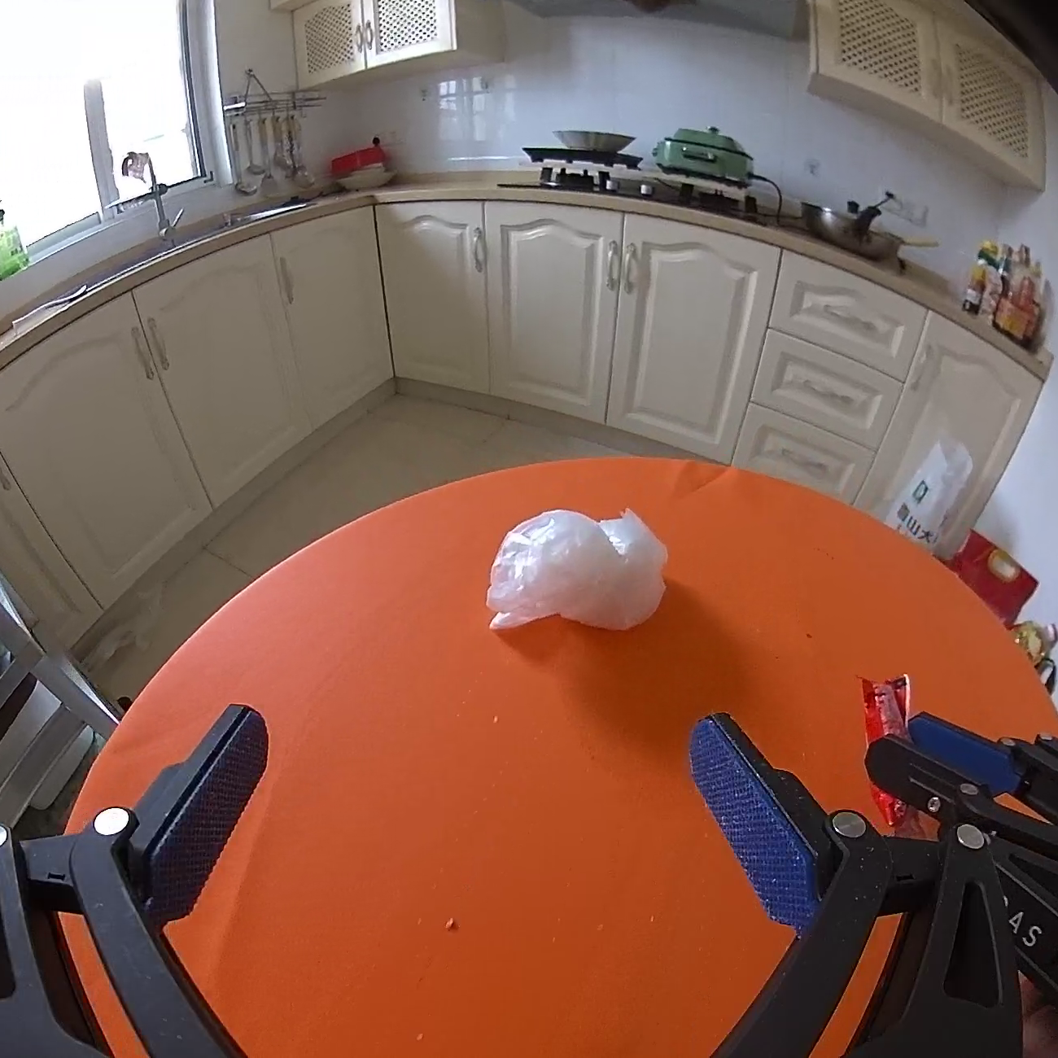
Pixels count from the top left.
**Question:** Which is it in the photo: is the green cooker at column 679, row 155 up or down from the plastic bag at column 575, row 567?
**Answer:** up

**Question:** So to get the green cooker at column 679, row 155 to the plastic bag at column 575, row 567, are we moving it closer to the camera or farther from the camera?
**Answer:** closer

**Question:** For grasp planning: is the width of the plastic bag at column 575, row 567 more than 3 inches? Reply YES or NO.
**Answer:** NO

